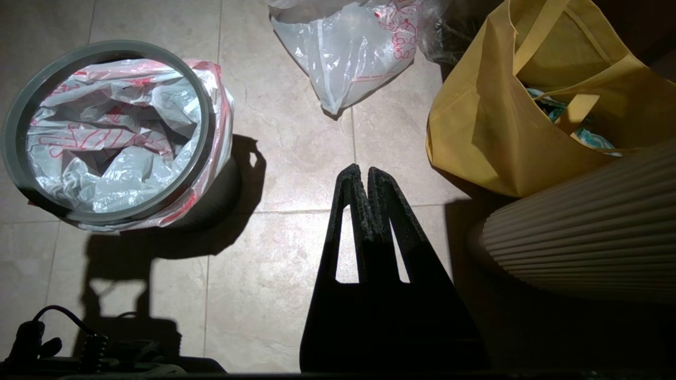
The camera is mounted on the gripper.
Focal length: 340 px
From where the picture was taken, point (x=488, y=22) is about 48.2 centimeters away.
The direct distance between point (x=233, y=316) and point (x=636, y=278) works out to 59.4 centimeters.
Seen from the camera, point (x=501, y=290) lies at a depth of 65.0 centimeters.
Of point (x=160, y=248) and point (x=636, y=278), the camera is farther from point (x=160, y=248).
